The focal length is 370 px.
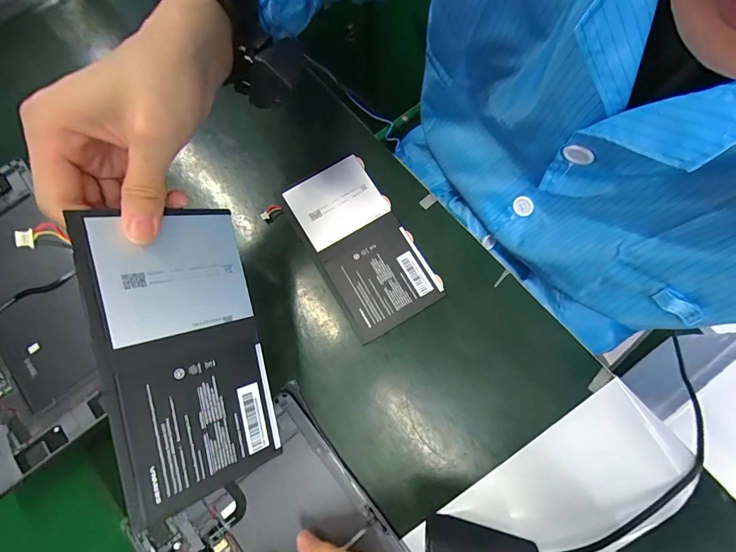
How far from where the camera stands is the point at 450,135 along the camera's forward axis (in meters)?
0.391

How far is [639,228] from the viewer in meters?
0.263

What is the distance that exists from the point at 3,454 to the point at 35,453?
2.5 cm

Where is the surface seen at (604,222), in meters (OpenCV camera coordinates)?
(0.187, -0.042, 0.289)

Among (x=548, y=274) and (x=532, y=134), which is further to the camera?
(x=548, y=274)

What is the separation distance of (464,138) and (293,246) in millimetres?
207

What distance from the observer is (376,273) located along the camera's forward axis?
0.345 m

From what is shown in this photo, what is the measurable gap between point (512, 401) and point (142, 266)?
30.0 centimetres

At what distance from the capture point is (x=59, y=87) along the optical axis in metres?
0.187

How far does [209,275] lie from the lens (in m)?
0.238

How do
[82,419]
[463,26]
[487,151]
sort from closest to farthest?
[463,26] < [82,419] < [487,151]

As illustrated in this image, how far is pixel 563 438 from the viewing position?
306mm

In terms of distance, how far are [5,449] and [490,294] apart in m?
0.422

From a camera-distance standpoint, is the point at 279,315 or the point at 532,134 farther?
the point at 279,315

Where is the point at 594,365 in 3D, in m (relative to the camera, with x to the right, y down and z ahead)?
(0.199, 0.079, 0.322)

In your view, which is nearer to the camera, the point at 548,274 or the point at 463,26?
the point at 463,26

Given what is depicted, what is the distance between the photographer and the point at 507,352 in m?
0.325

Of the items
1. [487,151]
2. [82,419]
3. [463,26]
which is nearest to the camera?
[463,26]

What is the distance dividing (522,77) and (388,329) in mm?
229

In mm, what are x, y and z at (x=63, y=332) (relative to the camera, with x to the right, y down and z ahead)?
(-262, 48, 315)

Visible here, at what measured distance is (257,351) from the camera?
251mm

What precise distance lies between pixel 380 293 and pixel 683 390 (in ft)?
1.221

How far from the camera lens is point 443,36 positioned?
283 mm
